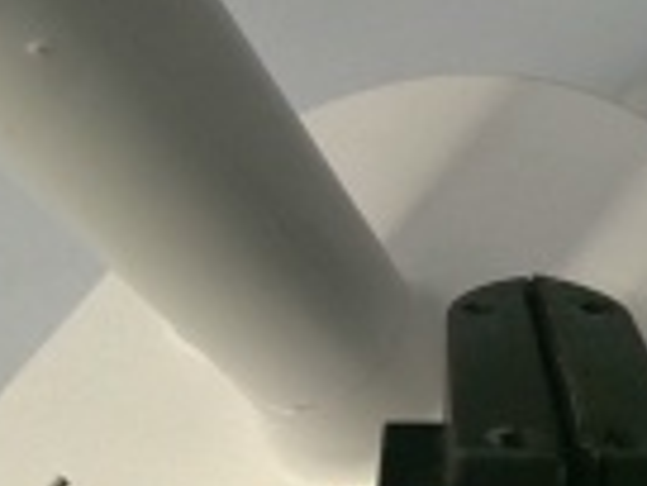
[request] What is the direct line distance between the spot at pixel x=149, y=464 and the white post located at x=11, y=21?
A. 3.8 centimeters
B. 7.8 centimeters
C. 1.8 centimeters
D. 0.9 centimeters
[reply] B.
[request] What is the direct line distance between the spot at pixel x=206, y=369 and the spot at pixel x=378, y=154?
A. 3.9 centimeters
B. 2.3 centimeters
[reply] A.
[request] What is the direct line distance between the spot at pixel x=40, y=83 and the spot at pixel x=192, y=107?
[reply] 1.2 centimeters.
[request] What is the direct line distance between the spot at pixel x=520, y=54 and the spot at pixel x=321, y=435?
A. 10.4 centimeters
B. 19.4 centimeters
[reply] A.
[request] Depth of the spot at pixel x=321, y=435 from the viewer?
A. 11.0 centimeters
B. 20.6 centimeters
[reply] A.
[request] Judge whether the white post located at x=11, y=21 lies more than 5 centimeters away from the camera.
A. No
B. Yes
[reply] B.
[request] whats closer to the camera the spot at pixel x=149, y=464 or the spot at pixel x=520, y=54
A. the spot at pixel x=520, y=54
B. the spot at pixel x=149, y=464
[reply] B.
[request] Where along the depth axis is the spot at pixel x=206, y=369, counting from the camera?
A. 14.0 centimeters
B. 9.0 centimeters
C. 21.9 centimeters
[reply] A.
